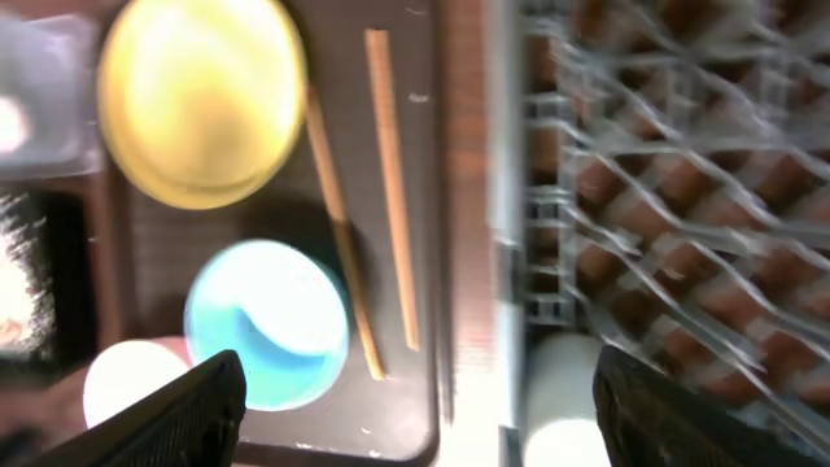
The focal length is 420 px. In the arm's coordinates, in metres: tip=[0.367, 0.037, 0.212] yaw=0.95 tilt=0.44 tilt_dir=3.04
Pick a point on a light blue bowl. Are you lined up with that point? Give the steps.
Light blue bowl: pixel (289, 376)
Going straight down, the gripper lands at: (482, 266)
Gap right in the picture ≈ -0.151 m
Gap up in the picture ≈ -0.093 m
Picture right, in the arm's axes = (cos(yaw), sin(yaw)) = (cos(0.95), sin(0.95)) = (0.582, 0.813)
Picture up, in the arm's axes = (-sin(yaw), cos(yaw)) = (-0.813, 0.582)
Move = gap right × picture right + gap up × picture up = -0.151 × (0.582, 0.813) + (-0.093) × (-0.813, 0.582) = (-0.012, -0.177) m
New position = tip + move = (0.367, 0.037) + (-0.012, -0.177) = (0.355, -0.140) m
Length of the move = √((-0.012)² + (-0.177)²) = 0.177 m
Lined up (within 0.02 m)? 0.177 ≥ 0.02, so no
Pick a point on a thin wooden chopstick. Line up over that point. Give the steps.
Thin wooden chopstick: pixel (324, 161)
Going straight down, the gripper lands at: (482, 266)
Gap right in the picture ≈ -0.122 m
Gap up in the picture ≈ 0.079 m
Picture right, in the arm's axes = (cos(yaw), sin(yaw)) = (cos(0.95), sin(0.95)) = (0.582, 0.813)
Picture up, in the arm's axes = (-sin(yaw), cos(yaw)) = (-0.813, 0.582)
Move = gap right × picture right + gap up × picture up = -0.122 × (0.582, 0.813) + 0.079 × (-0.813, 0.582) = (-0.135, -0.053) m
New position = tip + move = (0.367, 0.037) + (-0.135, -0.053) = (0.232, -0.016) m
Length of the move = √((-0.135)² + (-0.053)²) = 0.145 m
Lined up before the move (within 0.02 m)? 0.145 ≥ 0.02, so no
